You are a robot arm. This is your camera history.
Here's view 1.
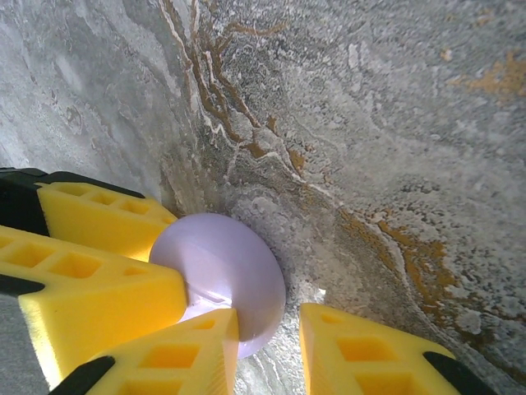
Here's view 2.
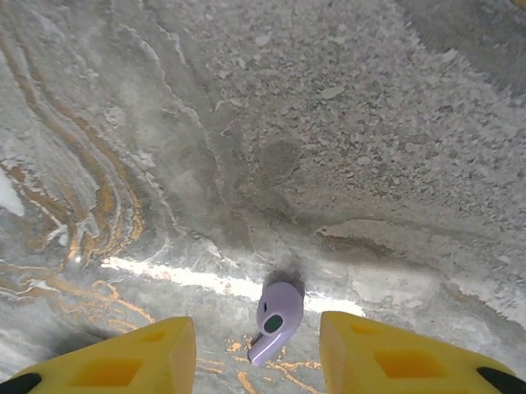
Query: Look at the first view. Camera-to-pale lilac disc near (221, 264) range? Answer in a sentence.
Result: The pale lilac disc near (221, 264) sits about 9.4 centimeters away.
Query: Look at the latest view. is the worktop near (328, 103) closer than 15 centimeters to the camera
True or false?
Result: True
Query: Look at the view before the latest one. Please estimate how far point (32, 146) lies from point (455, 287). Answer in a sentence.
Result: I get 30.3 centimeters.
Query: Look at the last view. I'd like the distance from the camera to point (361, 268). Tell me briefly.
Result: Approximately 11.3 centimeters.
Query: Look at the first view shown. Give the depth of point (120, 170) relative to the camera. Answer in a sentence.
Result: Its depth is about 16.3 centimeters.
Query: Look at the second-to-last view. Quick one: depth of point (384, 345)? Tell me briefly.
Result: Close to 6.8 centimeters.
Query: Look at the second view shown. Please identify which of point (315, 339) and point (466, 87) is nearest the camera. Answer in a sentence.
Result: Point (466, 87) sits closer.
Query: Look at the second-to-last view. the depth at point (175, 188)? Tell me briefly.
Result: Roughly 13.3 centimeters from the viewpoint.
